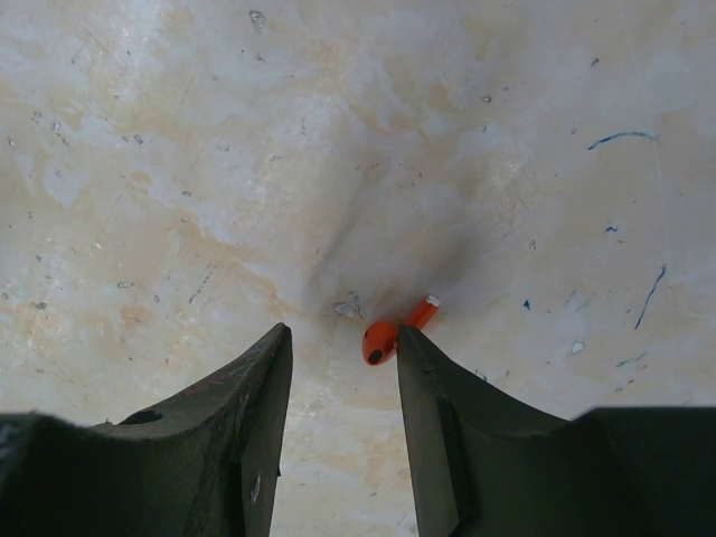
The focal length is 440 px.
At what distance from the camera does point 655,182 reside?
0.13 m

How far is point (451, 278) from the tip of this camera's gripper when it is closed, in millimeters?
40

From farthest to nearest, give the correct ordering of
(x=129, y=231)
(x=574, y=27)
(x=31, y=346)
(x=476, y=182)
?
(x=31, y=346) → (x=129, y=231) → (x=476, y=182) → (x=574, y=27)

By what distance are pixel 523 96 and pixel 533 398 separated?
110 millimetres

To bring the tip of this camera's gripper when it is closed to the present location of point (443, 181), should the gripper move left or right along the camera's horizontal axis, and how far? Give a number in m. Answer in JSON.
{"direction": "right", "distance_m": 0.030}

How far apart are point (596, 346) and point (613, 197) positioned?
0.06 meters

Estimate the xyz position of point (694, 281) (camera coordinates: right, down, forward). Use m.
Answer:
(0.108, 0.003, 0.139)

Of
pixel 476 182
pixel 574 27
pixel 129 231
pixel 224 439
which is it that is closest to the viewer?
pixel 224 439

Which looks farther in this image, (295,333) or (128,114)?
(295,333)

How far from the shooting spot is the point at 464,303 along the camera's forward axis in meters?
0.15

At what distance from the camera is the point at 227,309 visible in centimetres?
16.7

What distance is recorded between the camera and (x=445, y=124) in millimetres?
128

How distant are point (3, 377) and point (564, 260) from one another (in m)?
0.24

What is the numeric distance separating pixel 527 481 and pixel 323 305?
0.12 metres

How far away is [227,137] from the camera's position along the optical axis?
13.7 cm

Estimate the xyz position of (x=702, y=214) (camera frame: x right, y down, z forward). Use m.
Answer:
(0.103, -0.017, 0.130)

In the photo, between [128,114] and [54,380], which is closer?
[128,114]

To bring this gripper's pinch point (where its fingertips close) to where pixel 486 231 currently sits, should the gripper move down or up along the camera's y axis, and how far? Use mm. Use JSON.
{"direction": "up", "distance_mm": 33}

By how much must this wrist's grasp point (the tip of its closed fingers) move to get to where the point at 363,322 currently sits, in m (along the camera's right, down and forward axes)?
(0.006, -0.002, 0.013)

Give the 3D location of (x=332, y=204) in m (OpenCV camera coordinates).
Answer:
(-0.008, -0.022, 0.143)

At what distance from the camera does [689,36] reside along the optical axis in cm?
11.1

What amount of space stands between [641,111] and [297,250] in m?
0.11

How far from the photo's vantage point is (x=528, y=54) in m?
0.12

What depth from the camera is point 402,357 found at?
0.13 m

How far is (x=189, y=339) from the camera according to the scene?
0.578 feet

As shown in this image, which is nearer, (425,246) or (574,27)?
(574,27)
